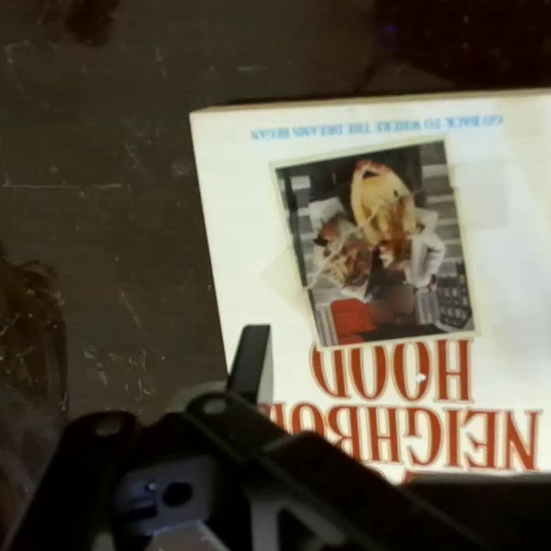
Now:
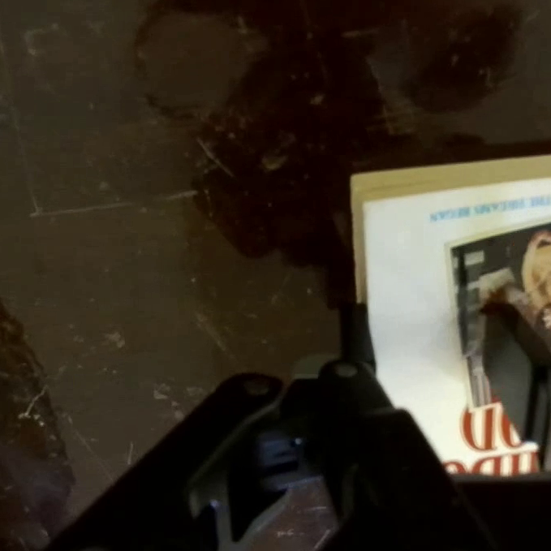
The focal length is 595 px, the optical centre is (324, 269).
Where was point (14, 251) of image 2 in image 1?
out of view
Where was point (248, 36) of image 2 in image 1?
[162, 63]
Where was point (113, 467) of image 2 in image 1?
[49, 409]
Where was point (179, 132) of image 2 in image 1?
[109, 134]
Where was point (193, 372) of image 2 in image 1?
[113, 339]
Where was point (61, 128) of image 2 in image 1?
[26, 120]
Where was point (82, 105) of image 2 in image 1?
[41, 104]
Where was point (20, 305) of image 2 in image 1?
out of view
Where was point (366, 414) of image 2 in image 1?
on the gripper
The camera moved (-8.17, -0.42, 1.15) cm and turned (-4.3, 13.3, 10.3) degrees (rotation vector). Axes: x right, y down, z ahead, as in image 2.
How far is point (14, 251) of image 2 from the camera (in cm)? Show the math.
In image 1: out of view, so can't triangulate
Depth by eye ≈ 16.7 cm
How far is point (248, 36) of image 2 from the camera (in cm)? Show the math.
In image 1: (162, 63)
Lens distortion: small
Without the rotation = (162, 63) rotated by (4.3, -13.3, -10.3) degrees = (-52, 37)
Parallax in x = -52 - 248 = -300 px
Pixels from centre = -52 - 324 = -376 px
Depth = (focal length · move right - pixels from centre · move ahead) / parallax = (595 · (-8.17) - (-376) · 1.15) / (-300) = (-4861.15 - (-432.4)) / (-300) = -4428.75 / (-300) = 14.8 cm
